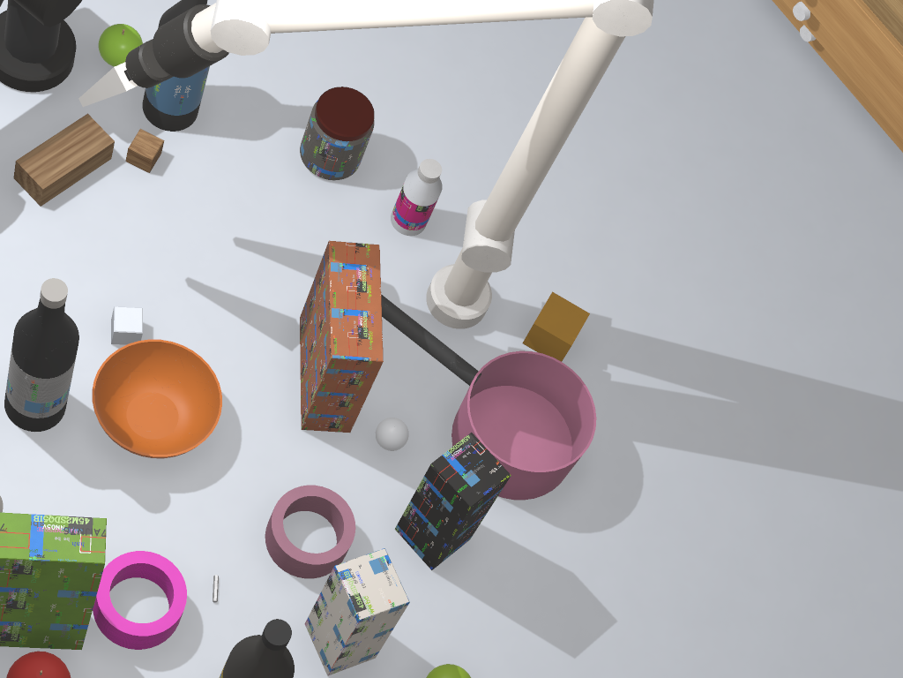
What is the depth value of the cube at (126, 325)?
A. 9.2 feet B. 14.6 feet C. 5.8 feet

A. 9.2 feet

Distance between the block at (555, 327) and point (324, 258) please
A. 2.3 feet B. 1.2 feet

B. 1.2 feet

Compute the depth of point (336, 320) in camera coordinates.
A. 5.4 feet B. 8.8 feet

B. 8.8 feet

quick check: the block at (555, 327) or point (228, 36) closer to cam?
A. point (228, 36) B. the block at (555, 327)

A. point (228, 36)

What distance separates the bottle at (41, 362) from the camera?
A. 4.4 feet B. 8.5 feet

B. 8.5 feet

